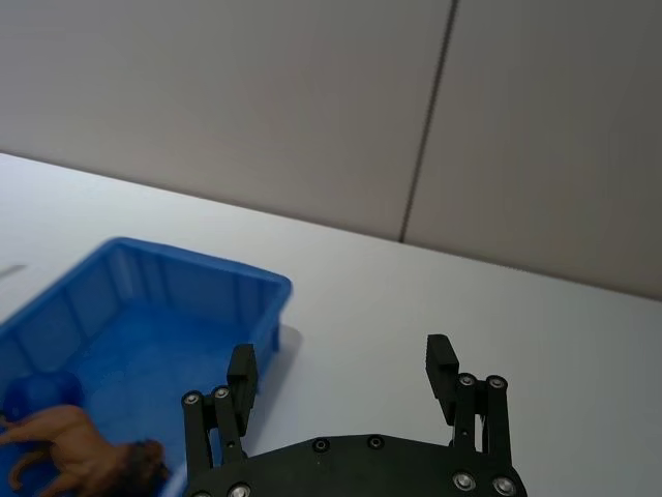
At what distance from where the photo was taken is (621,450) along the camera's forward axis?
0.322 meters

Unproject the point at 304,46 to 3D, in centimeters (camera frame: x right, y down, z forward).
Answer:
(-2.5, -21.8, 43.5)

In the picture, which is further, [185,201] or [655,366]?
[185,201]

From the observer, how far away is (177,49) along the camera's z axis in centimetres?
47.2

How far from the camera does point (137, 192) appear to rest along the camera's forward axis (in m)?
0.565

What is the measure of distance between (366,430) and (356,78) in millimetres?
349

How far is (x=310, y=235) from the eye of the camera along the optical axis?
0.522m

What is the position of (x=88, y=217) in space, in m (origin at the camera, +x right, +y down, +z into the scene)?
(-0.304, -0.039, 0.514)

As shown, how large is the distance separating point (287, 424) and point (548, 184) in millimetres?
367

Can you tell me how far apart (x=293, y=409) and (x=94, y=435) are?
0.141 m

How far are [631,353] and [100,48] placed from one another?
686mm

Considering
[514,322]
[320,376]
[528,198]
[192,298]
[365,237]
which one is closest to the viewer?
[320,376]

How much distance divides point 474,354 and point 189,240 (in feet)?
1.131

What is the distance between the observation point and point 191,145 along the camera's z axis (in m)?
0.537

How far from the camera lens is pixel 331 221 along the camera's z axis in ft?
1.790

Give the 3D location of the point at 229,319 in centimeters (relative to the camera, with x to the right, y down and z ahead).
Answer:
(-9.4, 6.7, 38.6)

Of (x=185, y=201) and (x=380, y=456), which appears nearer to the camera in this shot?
(x=380, y=456)

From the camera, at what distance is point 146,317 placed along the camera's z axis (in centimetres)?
38.7

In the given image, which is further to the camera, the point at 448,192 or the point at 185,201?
the point at 185,201

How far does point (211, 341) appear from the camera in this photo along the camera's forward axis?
1.231 feet

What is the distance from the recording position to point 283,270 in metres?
0.467

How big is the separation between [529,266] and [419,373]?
0.766 feet

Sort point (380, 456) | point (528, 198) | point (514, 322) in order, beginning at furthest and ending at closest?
point (528, 198)
point (514, 322)
point (380, 456)
